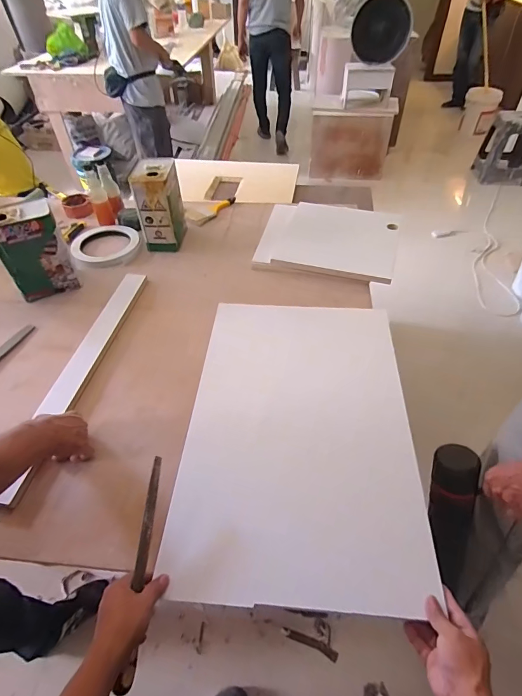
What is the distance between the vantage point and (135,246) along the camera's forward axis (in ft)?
3.971

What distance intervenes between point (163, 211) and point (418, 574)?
1052 mm

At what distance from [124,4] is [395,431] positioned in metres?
2.499

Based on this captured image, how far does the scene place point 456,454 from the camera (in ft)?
2.472

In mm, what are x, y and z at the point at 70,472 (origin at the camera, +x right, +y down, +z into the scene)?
(-356, 232, 715)

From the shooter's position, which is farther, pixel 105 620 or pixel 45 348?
pixel 45 348

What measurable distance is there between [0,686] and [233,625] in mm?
673

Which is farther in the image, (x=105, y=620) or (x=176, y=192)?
(x=176, y=192)

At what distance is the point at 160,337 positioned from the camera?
955 millimetres

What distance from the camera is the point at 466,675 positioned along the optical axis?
0.453 metres

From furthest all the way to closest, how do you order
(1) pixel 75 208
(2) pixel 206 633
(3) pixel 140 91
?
(3) pixel 140 91
(1) pixel 75 208
(2) pixel 206 633

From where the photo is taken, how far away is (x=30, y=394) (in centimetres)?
90.1

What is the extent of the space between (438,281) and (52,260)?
7.169 ft

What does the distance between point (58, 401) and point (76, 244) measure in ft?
2.004

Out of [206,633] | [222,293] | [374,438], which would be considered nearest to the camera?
[374,438]

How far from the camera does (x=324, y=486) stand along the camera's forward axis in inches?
27.23

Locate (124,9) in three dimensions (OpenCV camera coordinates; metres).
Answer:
(-0.710, -1.757, 1.982)

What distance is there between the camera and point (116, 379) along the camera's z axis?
2.848 feet

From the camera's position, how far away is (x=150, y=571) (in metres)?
0.587

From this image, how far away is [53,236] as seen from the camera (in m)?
0.978

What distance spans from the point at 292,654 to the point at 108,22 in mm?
3004

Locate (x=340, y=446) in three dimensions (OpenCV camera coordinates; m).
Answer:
(0.151, 0.187, 0.729)

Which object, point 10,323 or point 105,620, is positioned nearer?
point 105,620
